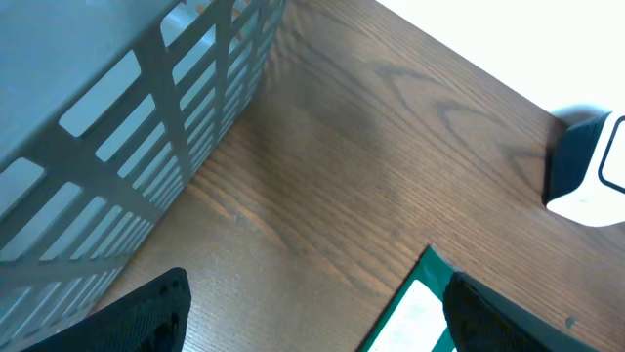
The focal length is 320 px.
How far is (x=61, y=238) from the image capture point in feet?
0.366

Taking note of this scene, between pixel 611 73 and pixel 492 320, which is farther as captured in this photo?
pixel 611 73

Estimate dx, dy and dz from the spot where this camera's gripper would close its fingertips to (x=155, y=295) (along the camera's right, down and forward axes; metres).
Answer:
(-0.039, -0.004, -0.016)

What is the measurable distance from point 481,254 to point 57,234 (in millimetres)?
396

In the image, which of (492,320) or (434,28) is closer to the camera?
(492,320)

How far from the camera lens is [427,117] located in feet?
1.334

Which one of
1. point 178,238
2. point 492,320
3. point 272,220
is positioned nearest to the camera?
point 492,320

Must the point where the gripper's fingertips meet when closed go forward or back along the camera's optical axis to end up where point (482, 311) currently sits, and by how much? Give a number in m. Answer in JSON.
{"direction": "back", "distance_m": 0.021}

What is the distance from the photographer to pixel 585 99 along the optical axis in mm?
422

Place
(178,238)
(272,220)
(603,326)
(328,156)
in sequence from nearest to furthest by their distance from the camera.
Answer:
1. (178,238)
2. (272,220)
3. (328,156)
4. (603,326)

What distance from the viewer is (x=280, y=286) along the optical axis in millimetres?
306

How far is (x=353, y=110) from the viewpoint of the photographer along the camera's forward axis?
0.381m

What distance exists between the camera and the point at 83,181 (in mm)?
100

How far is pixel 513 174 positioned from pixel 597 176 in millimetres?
84

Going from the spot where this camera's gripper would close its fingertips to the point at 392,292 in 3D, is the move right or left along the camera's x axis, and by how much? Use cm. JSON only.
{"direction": "right", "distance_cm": 8.2}

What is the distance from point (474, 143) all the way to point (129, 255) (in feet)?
1.328

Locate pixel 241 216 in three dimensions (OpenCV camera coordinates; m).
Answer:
(-0.072, 0.039, 0.314)

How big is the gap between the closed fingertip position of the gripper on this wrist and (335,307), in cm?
23.9

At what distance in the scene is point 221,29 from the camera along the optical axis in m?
0.134

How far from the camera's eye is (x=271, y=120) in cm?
35.1

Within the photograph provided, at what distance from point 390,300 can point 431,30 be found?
36.2cm

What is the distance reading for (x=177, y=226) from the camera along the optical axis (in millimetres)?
297

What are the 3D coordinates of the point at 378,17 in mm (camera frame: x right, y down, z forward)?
(87, -219, 432)

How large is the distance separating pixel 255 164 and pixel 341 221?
10.9 cm

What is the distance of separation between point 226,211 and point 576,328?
0.434 metres

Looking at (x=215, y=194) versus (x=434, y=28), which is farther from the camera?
(x=434, y=28)

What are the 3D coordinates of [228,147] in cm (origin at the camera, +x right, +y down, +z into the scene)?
(-9.0, -3.1, 33.0)
